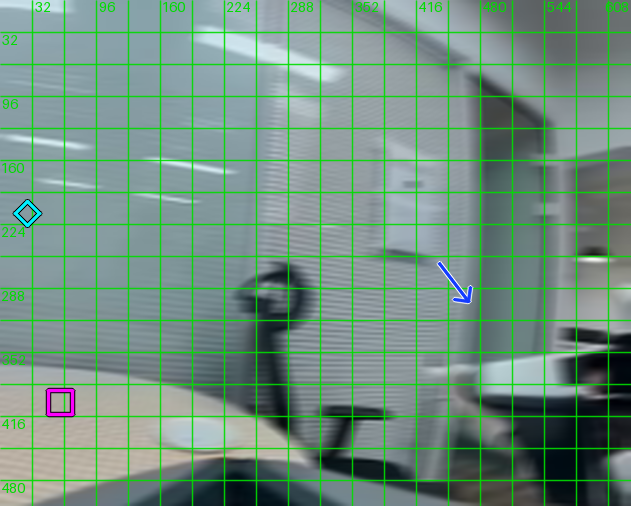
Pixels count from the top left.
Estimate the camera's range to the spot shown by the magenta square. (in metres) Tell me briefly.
Somewhere near 0.60 metres.
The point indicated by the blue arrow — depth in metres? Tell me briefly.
Roughly 1.79 metres.
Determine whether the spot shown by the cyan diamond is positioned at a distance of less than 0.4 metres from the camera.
Nope.
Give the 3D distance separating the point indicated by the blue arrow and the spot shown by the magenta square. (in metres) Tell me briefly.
approx 1.73 metres
